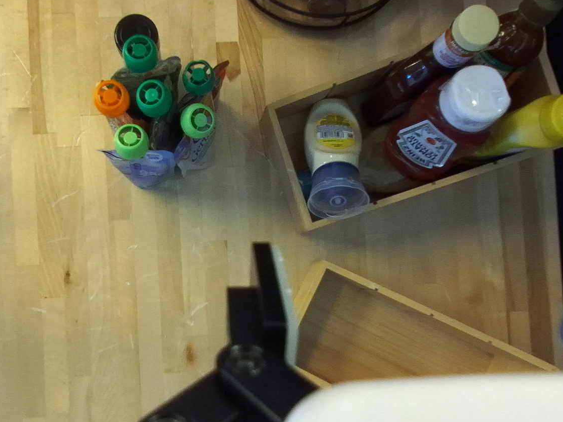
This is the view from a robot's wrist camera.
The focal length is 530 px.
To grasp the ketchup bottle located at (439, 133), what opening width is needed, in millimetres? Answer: 71mm.
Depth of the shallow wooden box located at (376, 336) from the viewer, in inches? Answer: 25.0in.
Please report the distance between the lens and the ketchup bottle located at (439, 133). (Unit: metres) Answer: 0.495m.
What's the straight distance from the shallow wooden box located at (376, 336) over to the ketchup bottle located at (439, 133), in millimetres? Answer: 254mm.
